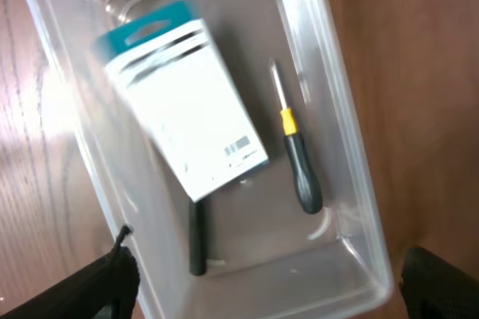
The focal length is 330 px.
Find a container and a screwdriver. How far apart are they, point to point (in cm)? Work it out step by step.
Container: pixel (298, 275), depth ~ 33.9 cm
Screwdriver: pixel (305, 180), depth ~ 32.6 cm
Offset in the image plane ~ 9.8 cm
Depth offset = 33.9 - 32.6 = 1.3 cm
Total distance = sqrt(offset in the image plane**2 + depth offset**2) = sqrt(9.8**2 + 1.3**2) = 9.9 cm
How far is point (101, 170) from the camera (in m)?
0.331
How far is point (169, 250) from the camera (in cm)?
34.5
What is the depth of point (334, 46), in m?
0.321
